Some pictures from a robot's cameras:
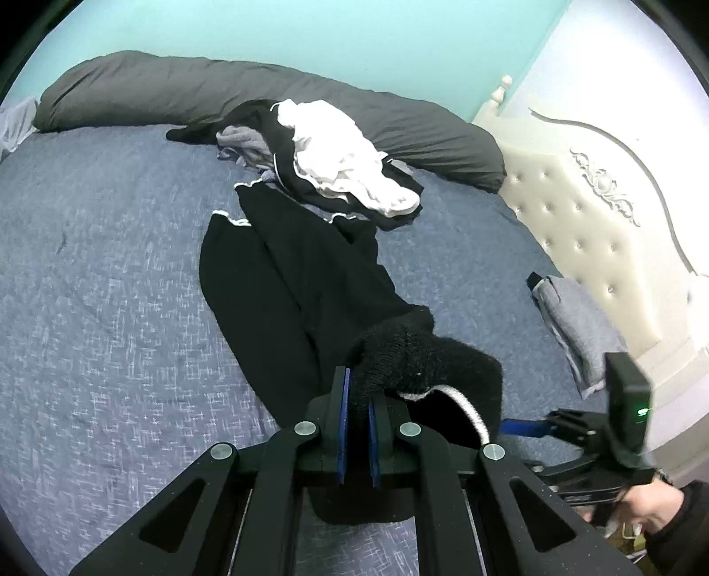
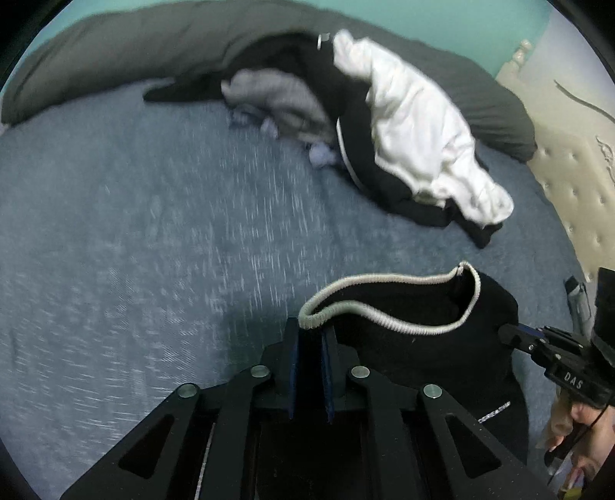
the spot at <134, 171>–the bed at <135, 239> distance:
9.8 centimeters
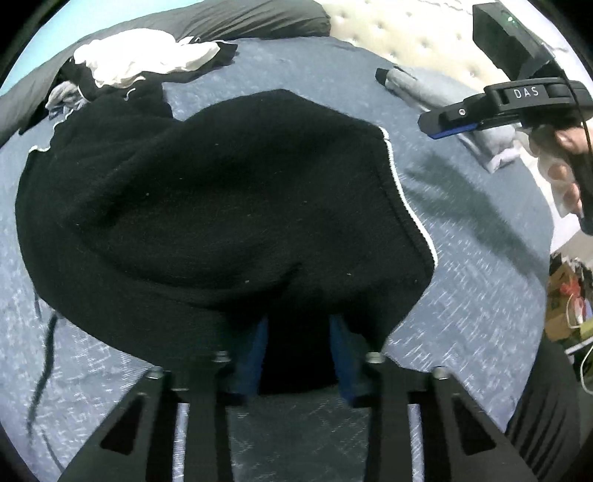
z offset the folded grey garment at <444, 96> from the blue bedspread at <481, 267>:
12.0 centimeters
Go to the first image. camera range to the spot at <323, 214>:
51.0 centimeters
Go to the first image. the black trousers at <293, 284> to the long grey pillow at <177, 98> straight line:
67.2 centimeters
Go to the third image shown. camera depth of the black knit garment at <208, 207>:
12.9 centimeters
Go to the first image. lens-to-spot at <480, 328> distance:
48.4 centimeters
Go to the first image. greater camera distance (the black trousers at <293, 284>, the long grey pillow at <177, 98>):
The long grey pillow
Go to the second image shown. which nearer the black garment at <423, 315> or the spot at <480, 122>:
The black garment at <423, 315>
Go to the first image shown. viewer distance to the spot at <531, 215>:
89.7 centimeters
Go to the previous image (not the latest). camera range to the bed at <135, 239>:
17.2 centimeters
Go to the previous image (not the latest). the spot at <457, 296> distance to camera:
19.9 centimeters
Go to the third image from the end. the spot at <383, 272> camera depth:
43.8 centimeters
